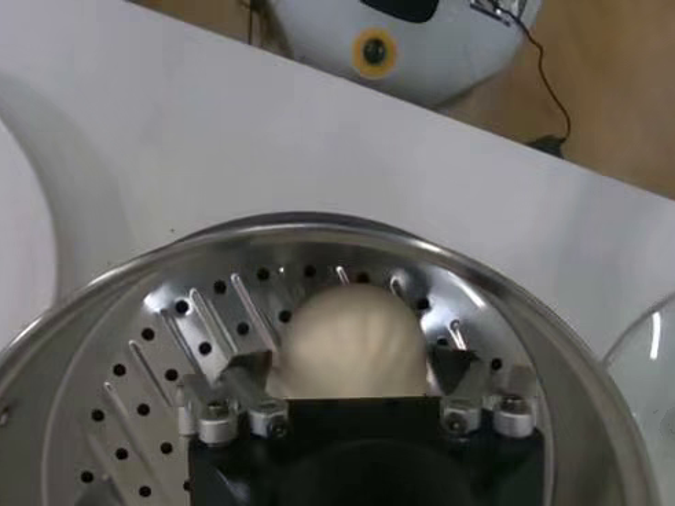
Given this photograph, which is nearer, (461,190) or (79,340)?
(79,340)

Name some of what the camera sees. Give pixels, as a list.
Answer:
- baozi (353, 330)

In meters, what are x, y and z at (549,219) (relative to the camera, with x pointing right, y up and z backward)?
(0.185, 0.029, -0.392)

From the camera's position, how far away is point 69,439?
0.237 m

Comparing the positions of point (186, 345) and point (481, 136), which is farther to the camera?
point (481, 136)

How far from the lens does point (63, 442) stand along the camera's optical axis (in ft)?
0.778

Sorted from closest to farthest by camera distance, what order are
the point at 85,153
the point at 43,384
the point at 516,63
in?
the point at 43,384, the point at 85,153, the point at 516,63

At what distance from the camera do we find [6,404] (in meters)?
0.177

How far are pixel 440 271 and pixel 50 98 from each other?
0.332 m

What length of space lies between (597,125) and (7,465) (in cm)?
130.7

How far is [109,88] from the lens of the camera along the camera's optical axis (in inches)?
14.11

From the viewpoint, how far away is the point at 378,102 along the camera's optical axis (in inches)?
14.65

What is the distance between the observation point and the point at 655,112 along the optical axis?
3.756ft

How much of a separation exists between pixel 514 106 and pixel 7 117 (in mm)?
1070

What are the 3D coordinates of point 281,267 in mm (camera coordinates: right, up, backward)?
(-29, -8, -234)

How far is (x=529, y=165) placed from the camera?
385 millimetres

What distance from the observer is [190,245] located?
0.161 m

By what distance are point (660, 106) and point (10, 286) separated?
1400mm
